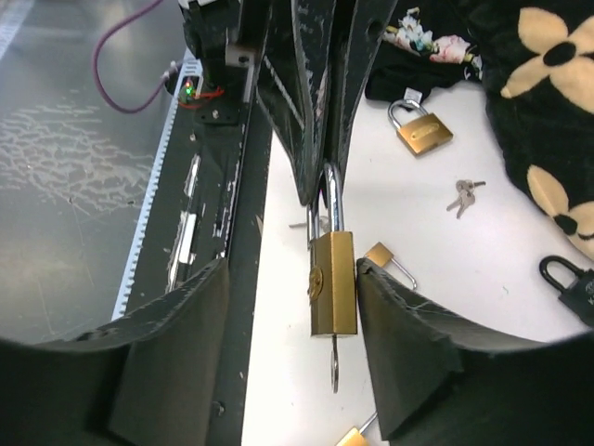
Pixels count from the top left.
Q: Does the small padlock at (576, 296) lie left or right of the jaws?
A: Right, judging by the image.
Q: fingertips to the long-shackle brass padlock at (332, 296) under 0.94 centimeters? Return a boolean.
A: False
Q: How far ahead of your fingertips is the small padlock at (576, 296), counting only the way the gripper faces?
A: 11.4 centimeters from the fingertips.
